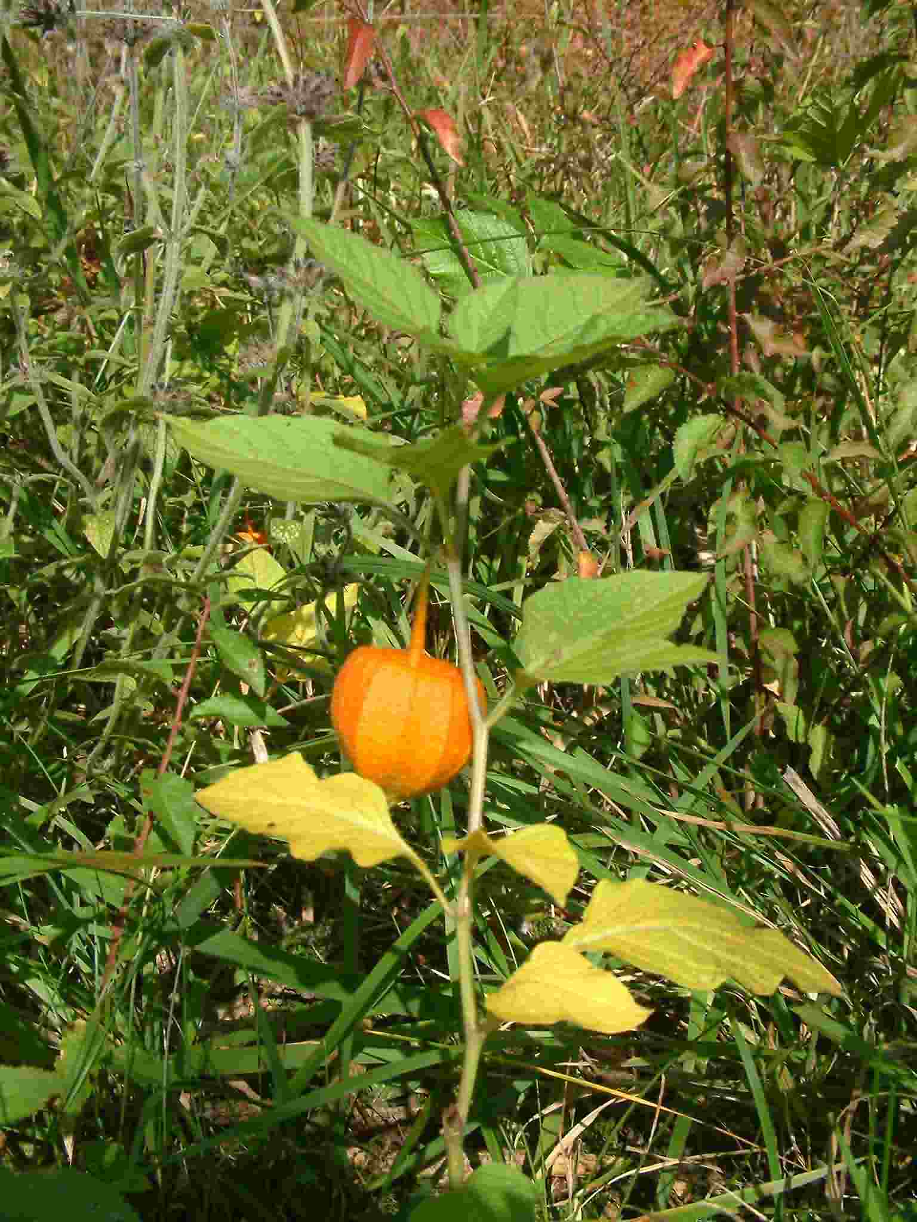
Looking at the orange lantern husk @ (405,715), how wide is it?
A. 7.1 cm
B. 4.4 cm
B. 4.4 cm

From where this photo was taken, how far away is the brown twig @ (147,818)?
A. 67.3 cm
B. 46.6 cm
A. 67.3 cm

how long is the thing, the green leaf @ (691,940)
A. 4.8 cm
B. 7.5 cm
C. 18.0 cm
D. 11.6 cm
B. 7.5 cm

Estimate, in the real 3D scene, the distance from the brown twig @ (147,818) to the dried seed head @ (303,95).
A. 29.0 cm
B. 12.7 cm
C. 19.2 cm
A. 29.0 cm

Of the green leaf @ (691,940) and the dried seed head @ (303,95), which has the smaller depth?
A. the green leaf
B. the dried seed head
A. the green leaf

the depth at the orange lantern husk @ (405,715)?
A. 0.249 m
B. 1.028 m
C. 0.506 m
C. 0.506 m

